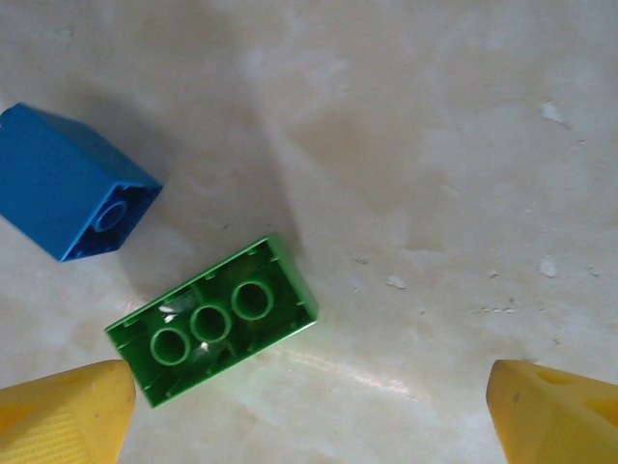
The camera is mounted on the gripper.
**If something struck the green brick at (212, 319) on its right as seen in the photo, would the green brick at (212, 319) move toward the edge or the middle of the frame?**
the edge

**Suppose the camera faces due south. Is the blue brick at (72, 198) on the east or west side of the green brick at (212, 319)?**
east

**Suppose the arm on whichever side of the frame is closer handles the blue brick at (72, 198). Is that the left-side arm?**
yes

